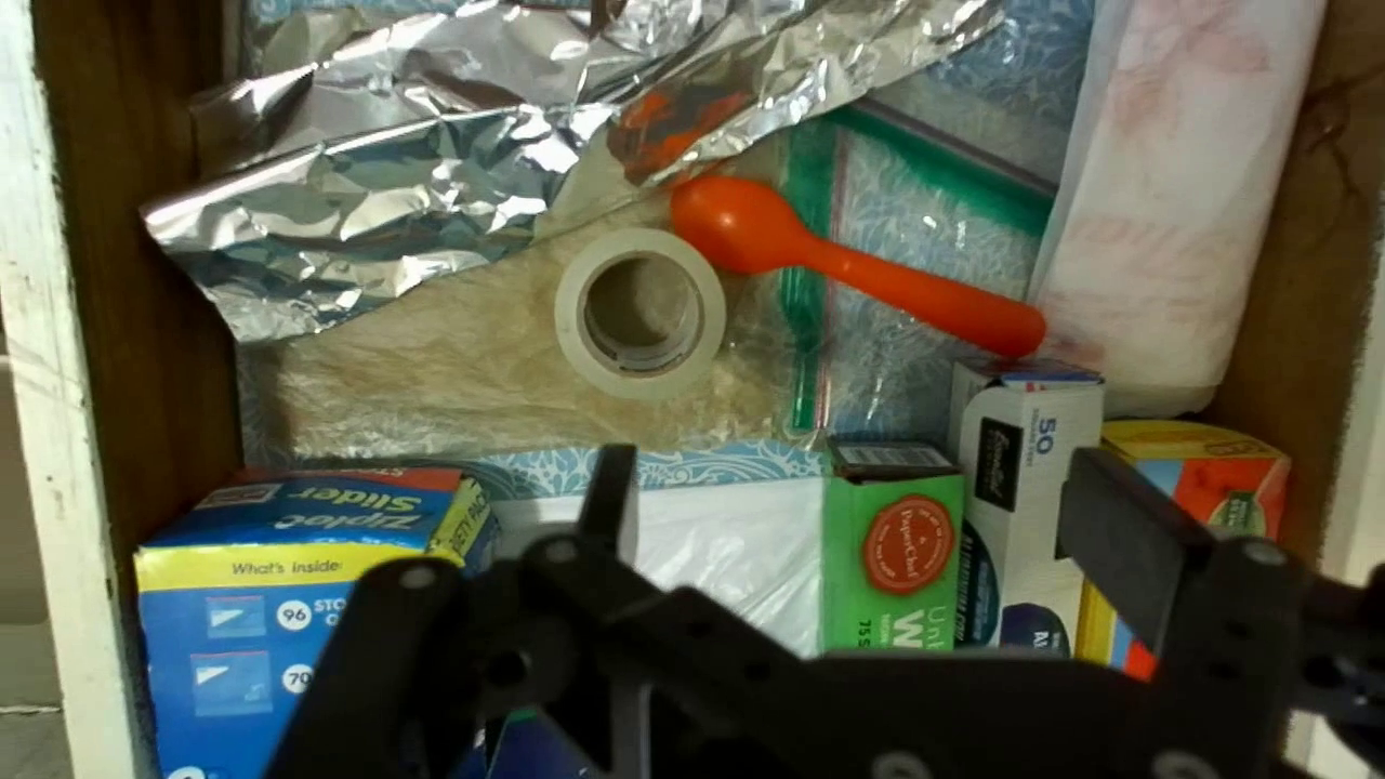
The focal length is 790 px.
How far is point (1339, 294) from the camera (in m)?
0.268
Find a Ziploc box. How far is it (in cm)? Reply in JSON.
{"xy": [247, 571], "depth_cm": 26.0}
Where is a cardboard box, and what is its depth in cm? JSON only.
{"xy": [1209, 466], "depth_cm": 28.2}
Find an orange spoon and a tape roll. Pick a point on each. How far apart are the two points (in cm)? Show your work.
Orange spoon: at (733, 218), depth ≈ 30.4 cm
Tape roll: at (646, 371), depth ≈ 28.3 cm
Difference across the image ≈ 6.7 cm
Depth difference = 30.4 − 28.3 = 2.1 cm
Total distance = √(difference across the image² + depth difference²) = √(6.7² + 2.1²) = 7.0 cm
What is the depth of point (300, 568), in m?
0.262
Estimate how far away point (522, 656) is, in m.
0.114
